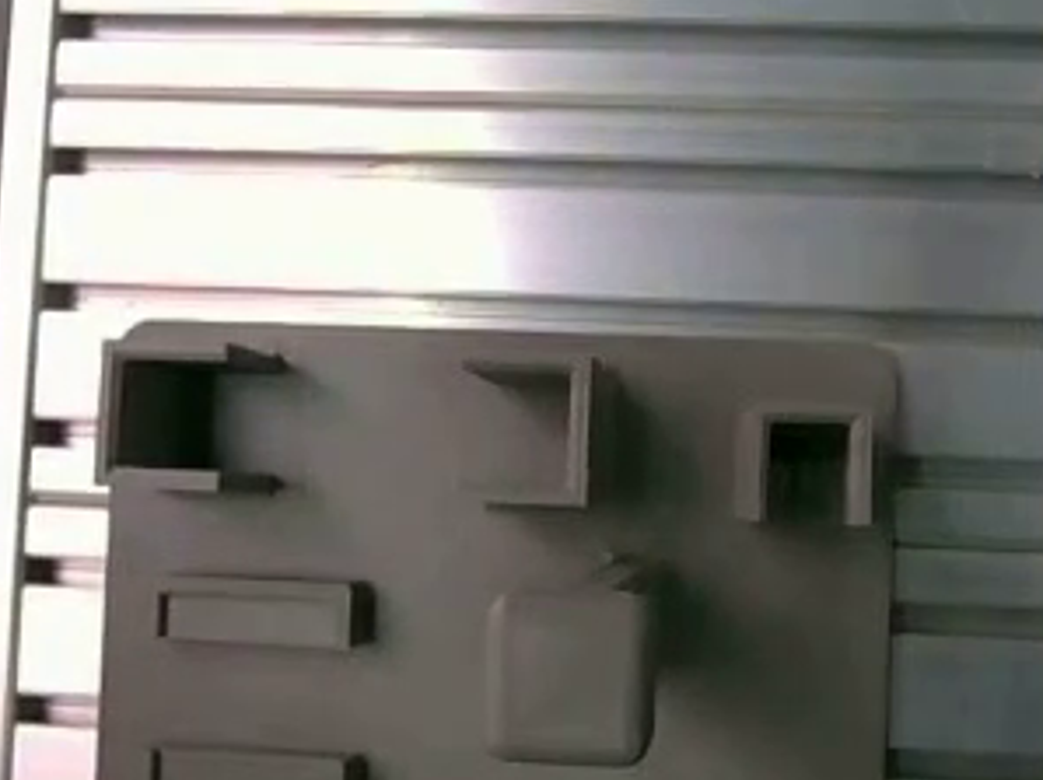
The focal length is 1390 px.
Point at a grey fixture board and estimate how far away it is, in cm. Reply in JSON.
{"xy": [495, 631], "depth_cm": 24.0}
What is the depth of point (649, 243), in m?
0.385
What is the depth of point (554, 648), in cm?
23.8
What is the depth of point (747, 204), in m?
0.383
